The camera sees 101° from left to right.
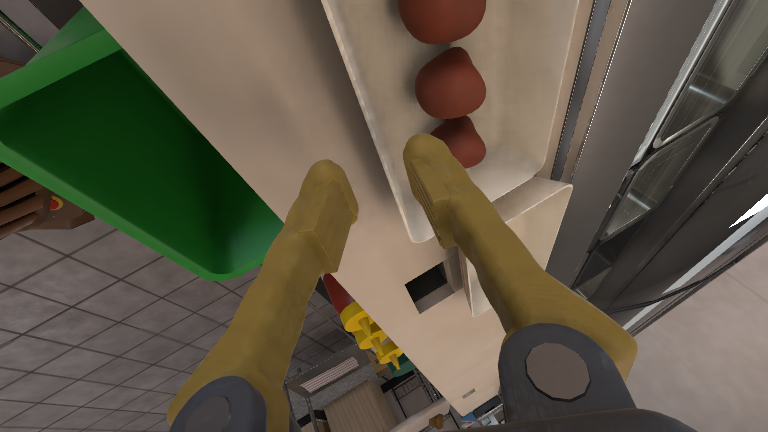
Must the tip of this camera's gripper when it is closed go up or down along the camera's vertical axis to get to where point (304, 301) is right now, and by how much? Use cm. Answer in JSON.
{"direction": "down", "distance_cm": 4.3}

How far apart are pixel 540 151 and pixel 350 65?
0.157 meters

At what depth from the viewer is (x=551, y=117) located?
19.3cm

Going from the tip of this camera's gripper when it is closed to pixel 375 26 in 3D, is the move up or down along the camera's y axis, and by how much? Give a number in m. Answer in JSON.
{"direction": "up", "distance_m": 0.070}

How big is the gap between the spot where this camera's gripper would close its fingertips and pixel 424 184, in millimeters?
35

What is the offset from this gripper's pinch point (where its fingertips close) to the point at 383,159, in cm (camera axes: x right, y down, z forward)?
(0.2, -1.1, 1.8)

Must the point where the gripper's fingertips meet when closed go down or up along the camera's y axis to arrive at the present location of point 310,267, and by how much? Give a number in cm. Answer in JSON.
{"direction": "down", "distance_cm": 3.3}

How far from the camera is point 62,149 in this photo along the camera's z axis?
0.206 meters

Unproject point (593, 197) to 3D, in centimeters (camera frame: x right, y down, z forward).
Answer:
(21.6, -1.9, 33.0)

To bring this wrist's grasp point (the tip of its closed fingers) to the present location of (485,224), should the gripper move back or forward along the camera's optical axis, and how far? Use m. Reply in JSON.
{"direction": "back", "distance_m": 0.049}

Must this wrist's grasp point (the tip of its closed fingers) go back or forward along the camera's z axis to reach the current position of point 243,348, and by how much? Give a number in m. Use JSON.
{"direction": "back", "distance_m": 0.059}

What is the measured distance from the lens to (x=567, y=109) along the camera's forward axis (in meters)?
0.270

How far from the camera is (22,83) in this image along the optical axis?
15.9 centimetres

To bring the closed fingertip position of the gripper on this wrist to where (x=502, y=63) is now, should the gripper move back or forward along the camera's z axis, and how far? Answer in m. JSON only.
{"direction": "forward", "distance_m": 0.054}

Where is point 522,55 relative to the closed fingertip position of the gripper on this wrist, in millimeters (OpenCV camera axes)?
(79, -73, 43)

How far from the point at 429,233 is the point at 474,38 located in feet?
0.395

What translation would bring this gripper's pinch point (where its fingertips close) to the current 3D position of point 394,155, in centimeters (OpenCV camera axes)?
(0.9, -2.3, 6.8)

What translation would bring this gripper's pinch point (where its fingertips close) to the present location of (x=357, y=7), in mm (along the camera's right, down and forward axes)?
(-9, -73, 2)

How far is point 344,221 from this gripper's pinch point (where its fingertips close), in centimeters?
2.4

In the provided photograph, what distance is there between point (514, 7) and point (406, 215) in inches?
5.07
